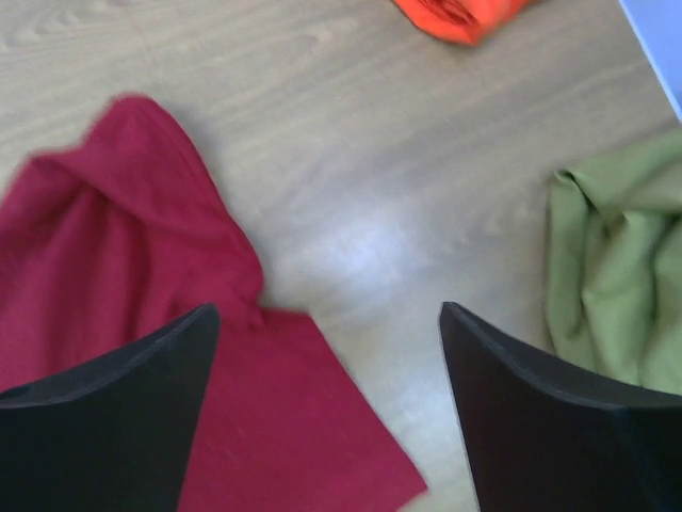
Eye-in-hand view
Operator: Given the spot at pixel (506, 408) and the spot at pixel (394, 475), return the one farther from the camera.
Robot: spot at pixel (394, 475)
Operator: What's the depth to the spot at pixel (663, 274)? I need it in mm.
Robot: 208
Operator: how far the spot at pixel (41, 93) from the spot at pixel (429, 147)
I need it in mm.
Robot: 250
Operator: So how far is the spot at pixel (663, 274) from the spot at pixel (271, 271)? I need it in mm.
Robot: 213
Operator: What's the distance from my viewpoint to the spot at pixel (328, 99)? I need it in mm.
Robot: 272
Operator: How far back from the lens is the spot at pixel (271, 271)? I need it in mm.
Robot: 261
